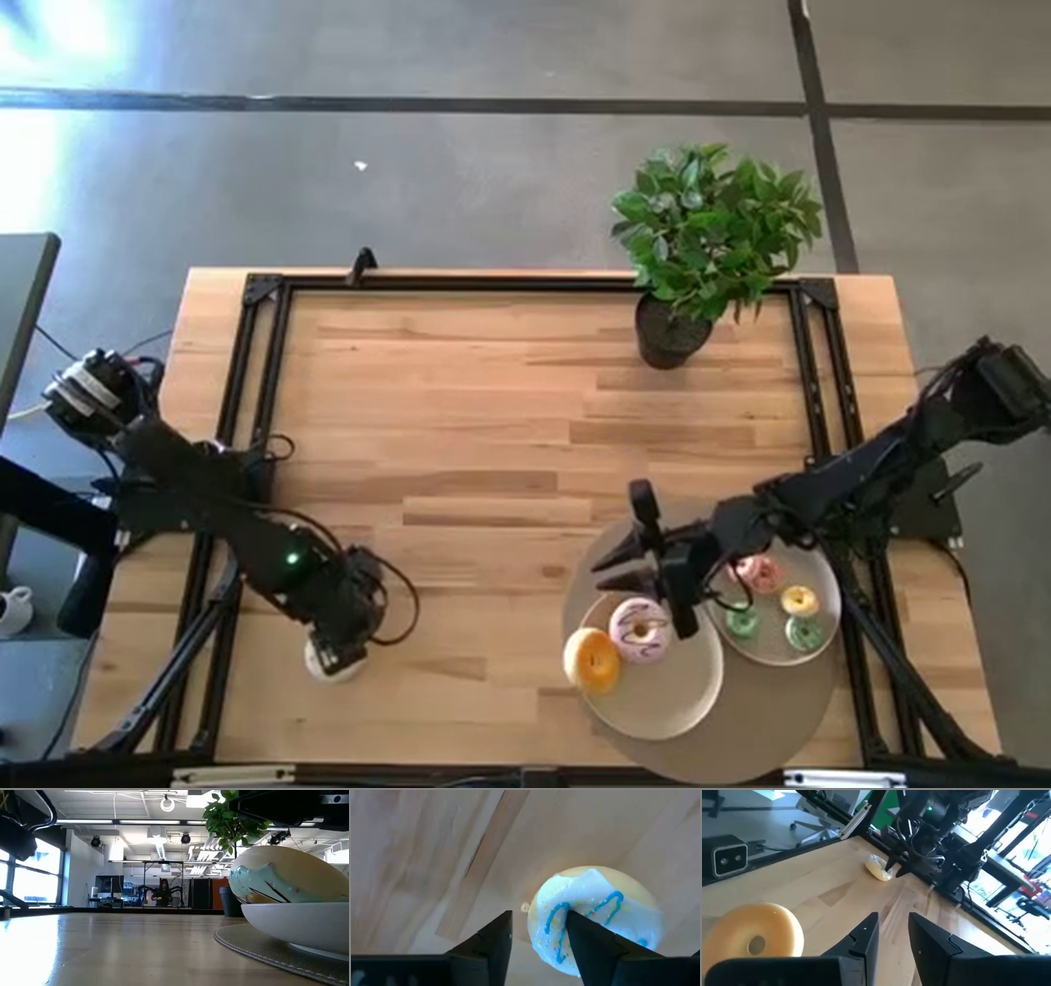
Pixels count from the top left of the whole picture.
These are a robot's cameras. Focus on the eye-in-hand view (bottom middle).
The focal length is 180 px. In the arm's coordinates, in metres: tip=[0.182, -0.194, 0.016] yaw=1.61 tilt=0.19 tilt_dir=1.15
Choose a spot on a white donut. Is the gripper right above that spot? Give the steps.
White donut: at (555, 918)
Going straight down, the gripper lands at: (543, 920)
Gap right in the picture ≈ 0.005 m
Gap up in the picture ≈ 0.007 m
Picture right, in the arm's axes = (cos(yaw), sin(yaw)) = (cos(1.61), sin(1.61)) = (-0.039, 0.999)
Picture up, in the arm's axes = (-sin(yaw), cos(yaw)) = (-0.999, -0.039)
Move = gap right × picture right + gap up × picture up = 0.005 × (-0.039, 0.999) + 0.007 × (-0.999, -0.039) = (-0.007, 0.005) m
Goal = tip + move = (0.182, -0.194) + (-0.007, 0.005) = (0.175, -0.189) m
Length of the move = √((-0.007)² + 0.005²) = 0.009 m
Lined up (within 0.02 m)? 0.009 < 0.02, so yes
